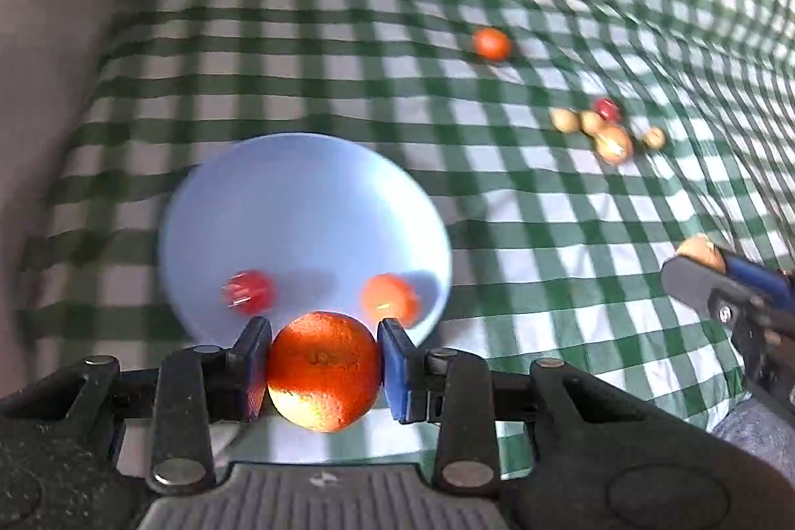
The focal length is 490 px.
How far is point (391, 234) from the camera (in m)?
0.354
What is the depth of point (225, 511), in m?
0.052
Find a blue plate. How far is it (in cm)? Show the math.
Location: (316, 212)
Opposite edges: (159, 240), (447, 237)
Size in pixels = √((447 − 159)² + (240 − 237)²) = 288 px
Actual size ≈ 19.6 cm
Distance from the camera = focal length × actual size / size in pixels = 490 × 19.6 / 288 = 33.3 cm
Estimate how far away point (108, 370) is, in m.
0.088
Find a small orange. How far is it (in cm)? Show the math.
Location: (390, 295)
Opposite edges: (361, 299), (418, 300)
Size in pixels = √((418 − 361)² + (300 − 299)²) = 57 px
Actual size ≈ 3.6 cm
Distance from the camera = focal length × actual size / size in pixels = 490 × 3.6 / 57 = 30.9 cm
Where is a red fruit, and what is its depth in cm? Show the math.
Location: (250, 289)
Opposite edges: (223, 293), (274, 293)
Size in pixels = 274 − 223 = 51 px
Actual size ≈ 3.2 cm
Distance from the camera = focal length × actual size / size in pixels = 490 × 3.2 / 51 = 30.7 cm
